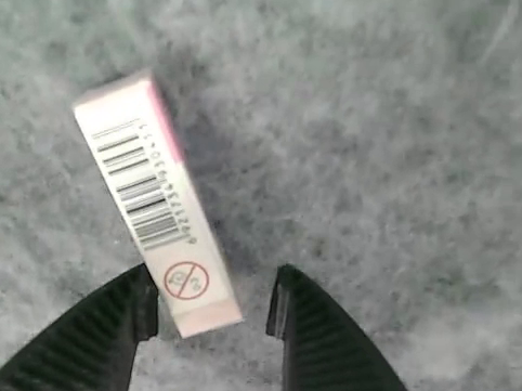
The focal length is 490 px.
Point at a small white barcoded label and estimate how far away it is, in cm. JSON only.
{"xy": [121, 118], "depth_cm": 10.1}
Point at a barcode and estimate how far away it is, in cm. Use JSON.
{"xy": [119, 147], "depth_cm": 10.4}
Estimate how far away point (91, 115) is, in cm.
10.1
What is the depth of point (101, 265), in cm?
12.7
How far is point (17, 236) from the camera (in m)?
0.125
